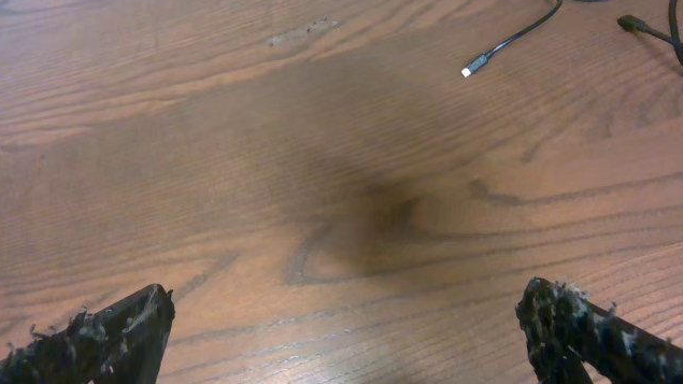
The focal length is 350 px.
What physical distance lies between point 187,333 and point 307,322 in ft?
0.322

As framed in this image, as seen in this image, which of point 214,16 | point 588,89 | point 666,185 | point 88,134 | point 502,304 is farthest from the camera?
point 214,16

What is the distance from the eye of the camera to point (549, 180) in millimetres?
298

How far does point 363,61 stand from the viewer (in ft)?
1.193

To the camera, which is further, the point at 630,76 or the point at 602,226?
the point at 630,76

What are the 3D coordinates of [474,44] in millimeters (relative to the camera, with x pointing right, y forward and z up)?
(137, 358, 152)

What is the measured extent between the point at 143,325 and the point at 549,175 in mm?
317

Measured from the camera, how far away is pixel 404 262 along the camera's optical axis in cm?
28.5

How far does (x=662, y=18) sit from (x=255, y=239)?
45.0 cm

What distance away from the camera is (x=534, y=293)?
0.295ft

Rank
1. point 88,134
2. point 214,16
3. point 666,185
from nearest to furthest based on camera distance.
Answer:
1. point 666,185
2. point 88,134
3. point 214,16

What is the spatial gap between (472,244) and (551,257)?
0.060 meters

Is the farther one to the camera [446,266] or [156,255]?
[156,255]

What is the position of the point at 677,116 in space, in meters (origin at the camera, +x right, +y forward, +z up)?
(0.296, 0.309, 0.066)

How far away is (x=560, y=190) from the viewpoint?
294 millimetres

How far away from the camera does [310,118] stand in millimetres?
344

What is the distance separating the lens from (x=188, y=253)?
0.999ft

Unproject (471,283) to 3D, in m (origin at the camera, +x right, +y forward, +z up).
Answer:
(0.102, 0.274, -0.072)

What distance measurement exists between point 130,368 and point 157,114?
0.340m

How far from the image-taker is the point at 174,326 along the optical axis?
11.13 inches

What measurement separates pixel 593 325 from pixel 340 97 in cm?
30.9

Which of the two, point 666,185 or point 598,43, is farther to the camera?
point 598,43

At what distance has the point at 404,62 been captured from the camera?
14.09 inches
